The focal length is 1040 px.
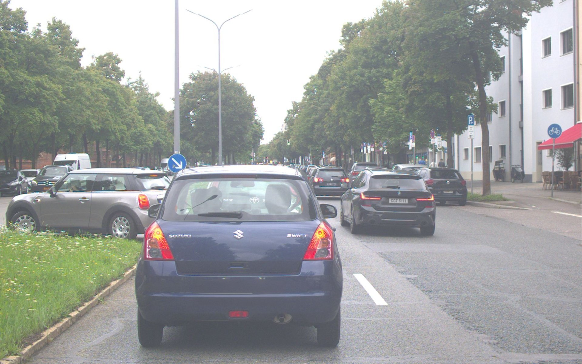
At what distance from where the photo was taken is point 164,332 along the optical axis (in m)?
8.15

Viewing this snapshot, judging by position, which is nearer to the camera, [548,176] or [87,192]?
[87,192]

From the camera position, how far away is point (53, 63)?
6370 centimetres

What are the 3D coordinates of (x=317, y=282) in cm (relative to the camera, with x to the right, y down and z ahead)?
(22, 80, 802)

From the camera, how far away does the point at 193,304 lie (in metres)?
8.01

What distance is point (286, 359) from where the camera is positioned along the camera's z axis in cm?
815

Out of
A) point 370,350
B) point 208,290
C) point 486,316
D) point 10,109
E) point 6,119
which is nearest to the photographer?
point 208,290

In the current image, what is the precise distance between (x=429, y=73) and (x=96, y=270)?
116 feet

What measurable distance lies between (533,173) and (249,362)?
56.3 meters

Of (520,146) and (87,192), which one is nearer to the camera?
(87,192)

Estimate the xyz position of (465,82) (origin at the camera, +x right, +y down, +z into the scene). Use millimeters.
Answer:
(8106, -4359, 47686)

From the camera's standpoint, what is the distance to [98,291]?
10.8 meters

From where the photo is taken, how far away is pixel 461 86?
47.6 meters

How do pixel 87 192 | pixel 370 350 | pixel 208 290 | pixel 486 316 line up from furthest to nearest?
pixel 87 192 > pixel 486 316 > pixel 370 350 > pixel 208 290

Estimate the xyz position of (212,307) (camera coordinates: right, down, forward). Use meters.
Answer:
(-0.59, 0.99, 8.04)

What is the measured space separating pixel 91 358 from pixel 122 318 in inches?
77.5

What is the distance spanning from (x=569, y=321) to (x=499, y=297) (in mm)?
1795

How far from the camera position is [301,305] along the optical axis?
8035 millimetres

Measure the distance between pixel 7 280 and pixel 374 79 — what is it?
181ft

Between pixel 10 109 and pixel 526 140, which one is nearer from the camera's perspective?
pixel 10 109

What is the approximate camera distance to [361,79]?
216 ft

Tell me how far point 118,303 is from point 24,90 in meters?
56.3

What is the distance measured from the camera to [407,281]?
13588mm
